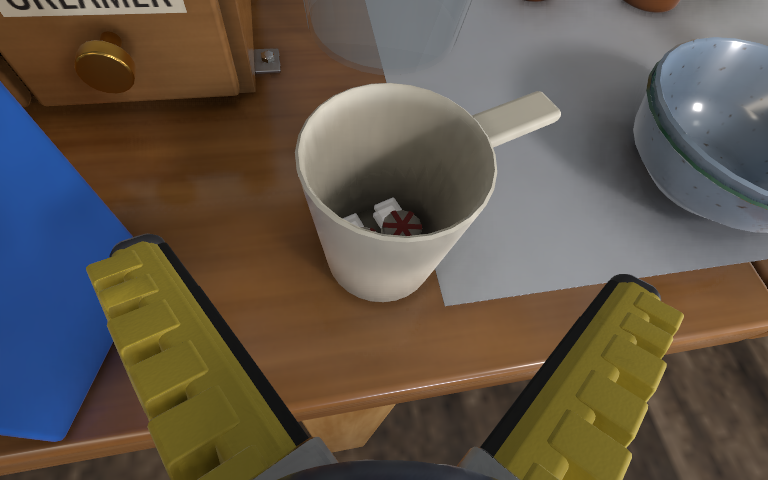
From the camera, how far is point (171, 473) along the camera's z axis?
6.8 centimetres

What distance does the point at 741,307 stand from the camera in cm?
24.7

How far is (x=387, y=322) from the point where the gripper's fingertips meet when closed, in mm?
106

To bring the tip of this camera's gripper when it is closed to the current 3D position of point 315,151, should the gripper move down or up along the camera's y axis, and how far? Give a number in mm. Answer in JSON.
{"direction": "up", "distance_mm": 50}

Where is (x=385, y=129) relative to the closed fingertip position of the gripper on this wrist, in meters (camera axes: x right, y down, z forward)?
(-0.001, -0.065, 0.084)

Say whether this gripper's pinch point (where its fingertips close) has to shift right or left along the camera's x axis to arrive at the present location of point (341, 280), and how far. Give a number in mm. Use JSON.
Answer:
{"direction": "left", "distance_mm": 24}

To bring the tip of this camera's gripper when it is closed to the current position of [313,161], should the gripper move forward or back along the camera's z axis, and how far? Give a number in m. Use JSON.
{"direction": "forward", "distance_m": 0.063}

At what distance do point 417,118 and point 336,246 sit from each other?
72 mm

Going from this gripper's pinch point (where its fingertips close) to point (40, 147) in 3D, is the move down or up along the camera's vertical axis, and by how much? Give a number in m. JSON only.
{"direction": "up", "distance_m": 0.042}

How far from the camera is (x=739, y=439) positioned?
1.019m

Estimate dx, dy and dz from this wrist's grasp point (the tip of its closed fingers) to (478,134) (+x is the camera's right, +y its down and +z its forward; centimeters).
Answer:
(3.8, -5.6, 5.7)

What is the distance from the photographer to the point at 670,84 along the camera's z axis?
28.8 cm

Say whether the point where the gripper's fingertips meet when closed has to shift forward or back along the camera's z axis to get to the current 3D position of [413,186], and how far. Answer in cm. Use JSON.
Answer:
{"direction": "forward", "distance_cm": 11.0}

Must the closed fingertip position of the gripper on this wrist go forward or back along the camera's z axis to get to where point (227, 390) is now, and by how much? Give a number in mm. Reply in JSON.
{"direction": "back", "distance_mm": 44}

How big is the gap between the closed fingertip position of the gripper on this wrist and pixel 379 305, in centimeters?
10.8

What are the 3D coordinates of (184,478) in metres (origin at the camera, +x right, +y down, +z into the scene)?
(-0.033, 0.039, 0.070)

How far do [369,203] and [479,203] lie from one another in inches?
3.88

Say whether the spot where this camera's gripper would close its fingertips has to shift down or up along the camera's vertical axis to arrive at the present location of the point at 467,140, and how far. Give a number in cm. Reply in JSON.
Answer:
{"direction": "up", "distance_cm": 5.5}

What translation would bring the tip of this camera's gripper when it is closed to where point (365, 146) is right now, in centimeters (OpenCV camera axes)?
(-1.1, -5.8, 9.0)

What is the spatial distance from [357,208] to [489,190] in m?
0.101
